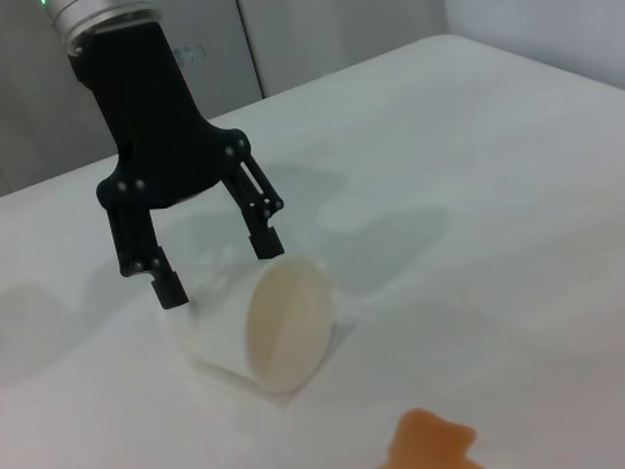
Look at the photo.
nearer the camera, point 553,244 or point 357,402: point 357,402
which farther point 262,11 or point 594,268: point 262,11
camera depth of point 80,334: 0.522 m
